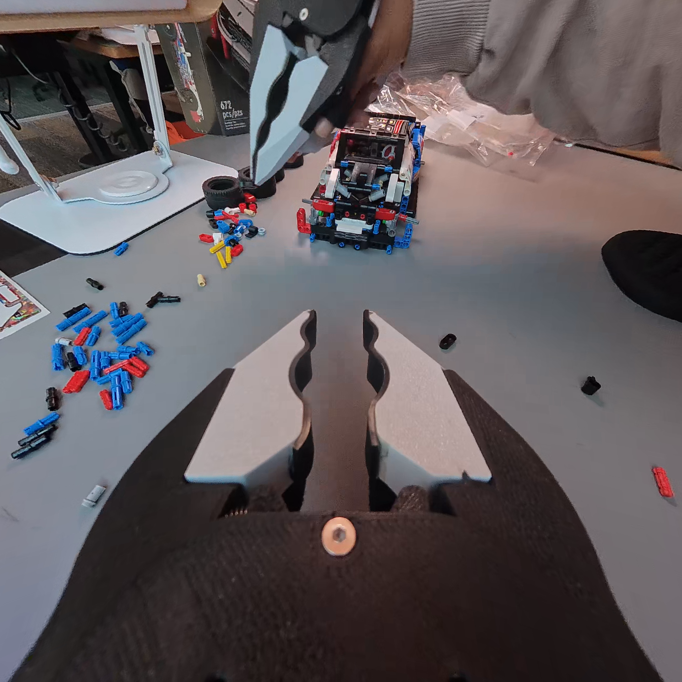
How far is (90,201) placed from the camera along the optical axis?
1.070 ft

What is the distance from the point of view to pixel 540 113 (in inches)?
10.13

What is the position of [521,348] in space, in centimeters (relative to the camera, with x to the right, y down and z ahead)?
(14.1, 0.6, 22.4)

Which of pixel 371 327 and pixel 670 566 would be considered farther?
pixel 670 566

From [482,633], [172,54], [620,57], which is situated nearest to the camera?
[482,633]

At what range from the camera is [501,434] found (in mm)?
73

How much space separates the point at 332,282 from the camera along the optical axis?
263mm

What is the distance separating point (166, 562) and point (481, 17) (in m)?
0.35

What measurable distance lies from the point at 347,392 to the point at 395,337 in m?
0.09

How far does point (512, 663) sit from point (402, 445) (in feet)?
0.12

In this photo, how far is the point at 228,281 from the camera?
0.848 feet

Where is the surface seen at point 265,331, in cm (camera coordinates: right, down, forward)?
(-6.0, -0.8, 22.5)

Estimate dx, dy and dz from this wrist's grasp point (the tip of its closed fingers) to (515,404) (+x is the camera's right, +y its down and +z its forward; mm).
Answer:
(118, 57, 41)

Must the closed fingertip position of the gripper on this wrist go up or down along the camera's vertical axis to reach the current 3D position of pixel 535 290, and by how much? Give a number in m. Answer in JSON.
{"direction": "up", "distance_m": 0.033}

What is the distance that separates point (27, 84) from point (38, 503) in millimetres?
4575

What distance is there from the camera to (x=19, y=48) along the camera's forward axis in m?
0.98

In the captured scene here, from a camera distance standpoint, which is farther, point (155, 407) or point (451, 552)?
point (155, 407)

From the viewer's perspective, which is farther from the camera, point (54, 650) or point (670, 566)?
point (670, 566)

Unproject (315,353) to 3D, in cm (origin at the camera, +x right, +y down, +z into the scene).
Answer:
(-1.9, 0.9, 21.4)

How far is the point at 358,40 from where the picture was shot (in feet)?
0.62

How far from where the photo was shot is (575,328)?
23.8cm

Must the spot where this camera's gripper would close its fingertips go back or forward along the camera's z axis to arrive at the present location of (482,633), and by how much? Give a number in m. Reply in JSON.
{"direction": "back", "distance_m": 0.113}

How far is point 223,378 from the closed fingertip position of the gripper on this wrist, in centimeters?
7.7

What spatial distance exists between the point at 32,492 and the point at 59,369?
8.0 cm

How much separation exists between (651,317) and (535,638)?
327 millimetres

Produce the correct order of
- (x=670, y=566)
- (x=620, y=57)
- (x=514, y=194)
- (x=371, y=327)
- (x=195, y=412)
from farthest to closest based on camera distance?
(x=514, y=194) > (x=620, y=57) > (x=670, y=566) > (x=371, y=327) > (x=195, y=412)

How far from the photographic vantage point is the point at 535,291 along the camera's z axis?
0.27 meters
